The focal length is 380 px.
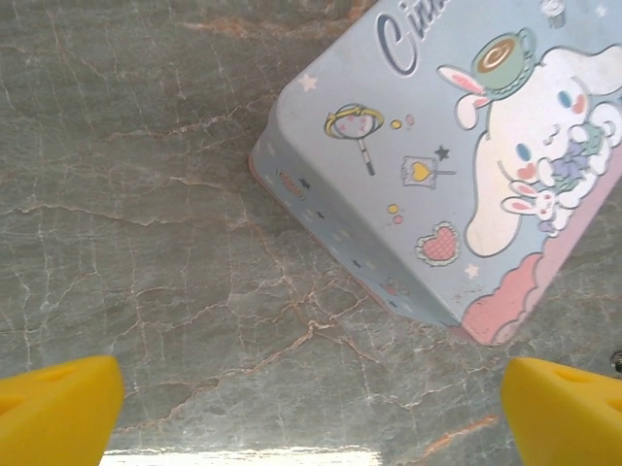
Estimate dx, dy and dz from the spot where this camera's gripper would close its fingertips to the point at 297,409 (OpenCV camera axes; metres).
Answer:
(-0.006, 0.057, 0.105)

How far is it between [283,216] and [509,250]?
0.11m

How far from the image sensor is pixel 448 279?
0.14 m

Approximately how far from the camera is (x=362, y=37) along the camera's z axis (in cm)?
13.5

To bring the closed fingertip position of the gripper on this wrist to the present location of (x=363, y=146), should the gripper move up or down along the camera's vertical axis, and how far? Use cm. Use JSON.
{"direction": "up", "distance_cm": 6.5}

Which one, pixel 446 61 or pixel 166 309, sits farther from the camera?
pixel 166 309

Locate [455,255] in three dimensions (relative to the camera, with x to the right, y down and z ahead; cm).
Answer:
(5.6, 0.8, 14.2)

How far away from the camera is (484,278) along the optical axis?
0.478ft

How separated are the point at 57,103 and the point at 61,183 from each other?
3.7cm

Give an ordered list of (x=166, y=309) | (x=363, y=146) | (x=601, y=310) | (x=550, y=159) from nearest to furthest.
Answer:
1. (x=363, y=146)
2. (x=550, y=159)
3. (x=166, y=309)
4. (x=601, y=310)

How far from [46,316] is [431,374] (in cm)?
20.2

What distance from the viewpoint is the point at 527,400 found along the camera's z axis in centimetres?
8.4

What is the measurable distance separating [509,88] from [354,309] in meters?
0.13

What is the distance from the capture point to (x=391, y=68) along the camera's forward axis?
0.14m

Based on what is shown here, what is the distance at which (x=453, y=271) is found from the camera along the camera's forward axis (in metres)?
0.14

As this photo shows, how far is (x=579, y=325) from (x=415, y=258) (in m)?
0.20

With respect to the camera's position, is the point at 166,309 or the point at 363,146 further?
the point at 166,309

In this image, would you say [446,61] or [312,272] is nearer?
[446,61]

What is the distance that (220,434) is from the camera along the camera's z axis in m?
0.19

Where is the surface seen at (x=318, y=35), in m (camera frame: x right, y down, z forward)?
(0.007, -0.111, 0.212)

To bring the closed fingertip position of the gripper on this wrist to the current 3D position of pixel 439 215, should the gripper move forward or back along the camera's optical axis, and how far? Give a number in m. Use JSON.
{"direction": "forward", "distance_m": 0.047}

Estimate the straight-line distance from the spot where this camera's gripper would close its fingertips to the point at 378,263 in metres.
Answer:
0.07

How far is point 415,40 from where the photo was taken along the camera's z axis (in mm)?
142

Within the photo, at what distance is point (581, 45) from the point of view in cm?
16.7

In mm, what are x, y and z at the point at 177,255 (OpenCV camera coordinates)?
(-62, 11, 184)

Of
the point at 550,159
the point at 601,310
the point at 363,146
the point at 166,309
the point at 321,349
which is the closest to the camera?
the point at 363,146

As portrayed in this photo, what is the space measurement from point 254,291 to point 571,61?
0.18 metres
